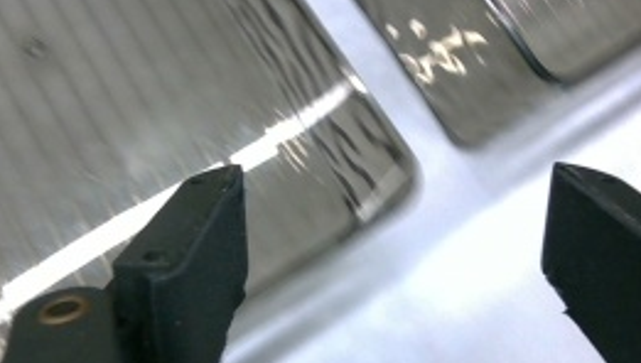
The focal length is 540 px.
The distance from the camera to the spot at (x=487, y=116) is 189 mm.
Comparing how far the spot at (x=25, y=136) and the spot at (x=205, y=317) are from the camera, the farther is the spot at (x=25, y=136).
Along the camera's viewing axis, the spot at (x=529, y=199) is 223 mm out.
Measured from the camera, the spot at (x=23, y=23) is 218 mm away.
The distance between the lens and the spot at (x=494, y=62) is 167 mm.
